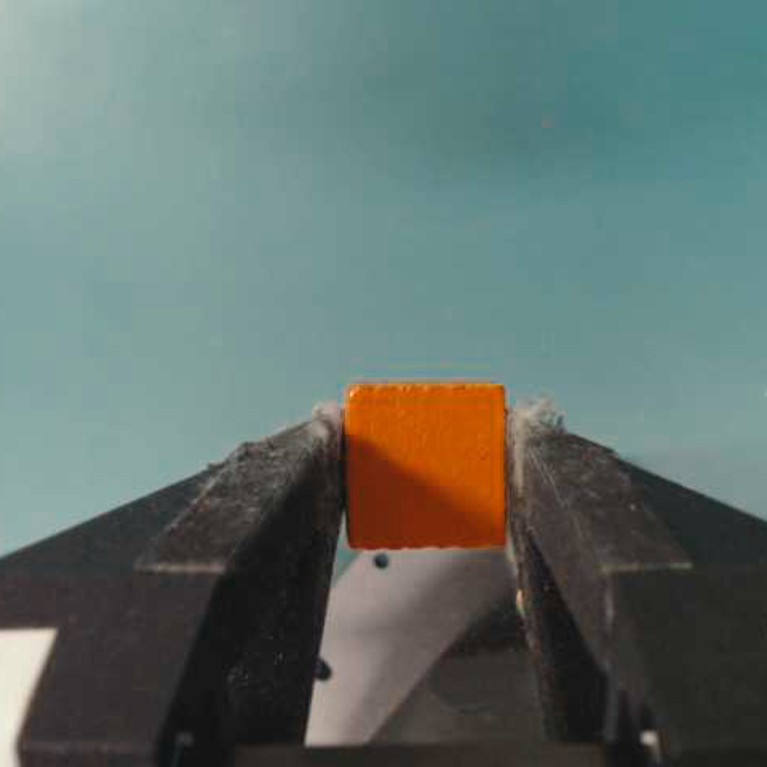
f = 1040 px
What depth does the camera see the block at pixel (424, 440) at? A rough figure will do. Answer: 15 centimeters
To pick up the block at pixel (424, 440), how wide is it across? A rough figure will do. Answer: 2 centimeters
